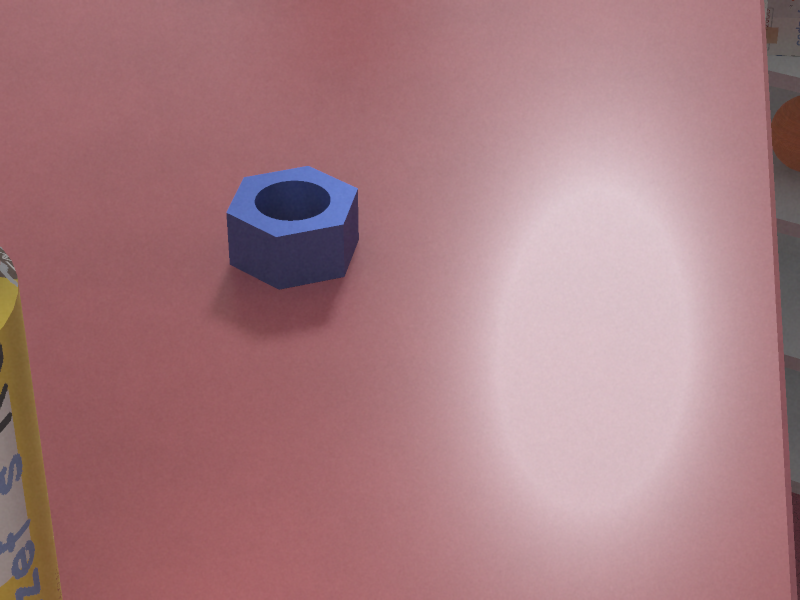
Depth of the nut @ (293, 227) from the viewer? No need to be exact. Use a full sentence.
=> The distance between the camera and the nut @ (293, 227) comes out to 62 cm.
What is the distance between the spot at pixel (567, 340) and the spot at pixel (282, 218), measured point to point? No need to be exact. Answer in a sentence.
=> A straight line from the spot at pixel (567, 340) to the spot at pixel (282, 218) would be 11 cm long.
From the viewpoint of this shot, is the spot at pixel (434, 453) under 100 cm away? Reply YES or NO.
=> YES.
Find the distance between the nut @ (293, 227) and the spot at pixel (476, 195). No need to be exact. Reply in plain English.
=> Straight-line distance, the nut @ (293, 227) to the spot at pixel (476, 195): 8 cm.
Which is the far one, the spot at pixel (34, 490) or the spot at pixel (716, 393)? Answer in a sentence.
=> Between the spot at pixel (716, 393) and the spot at pixel (34, 490), the one that lies farther from the camera is the spot at pixel (716, 393).
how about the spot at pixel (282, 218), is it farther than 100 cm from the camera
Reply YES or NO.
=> NO.
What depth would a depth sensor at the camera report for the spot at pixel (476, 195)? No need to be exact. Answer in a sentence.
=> The spot at pixel (476, 195) is at a depth of 68 cm.
